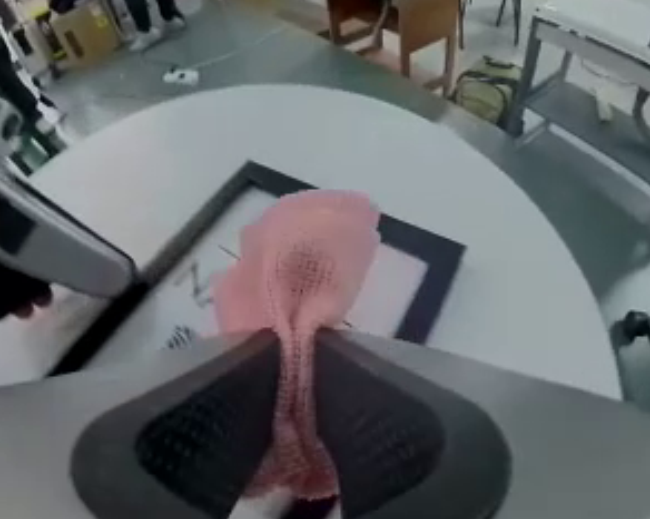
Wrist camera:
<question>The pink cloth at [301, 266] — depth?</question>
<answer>I'd say 11.6 cm.</answer>
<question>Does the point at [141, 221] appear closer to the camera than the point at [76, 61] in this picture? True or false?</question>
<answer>True</answer>
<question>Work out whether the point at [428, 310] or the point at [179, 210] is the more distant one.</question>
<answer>Looks like the point at [179, 210].</answer>
